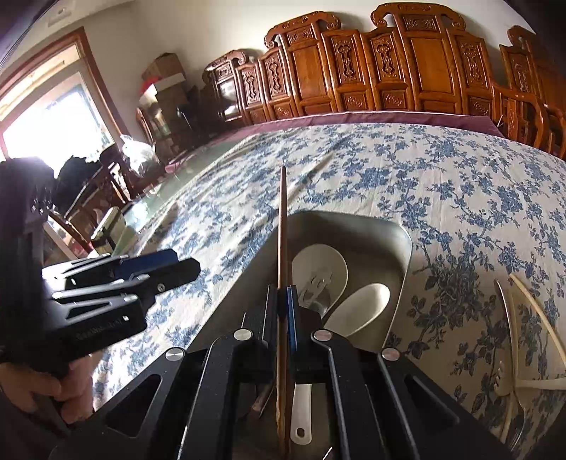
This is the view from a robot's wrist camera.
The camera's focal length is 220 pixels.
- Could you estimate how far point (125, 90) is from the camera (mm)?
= 1321
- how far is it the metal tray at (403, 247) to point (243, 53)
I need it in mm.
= 1664
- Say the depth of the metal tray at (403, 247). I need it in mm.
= 153
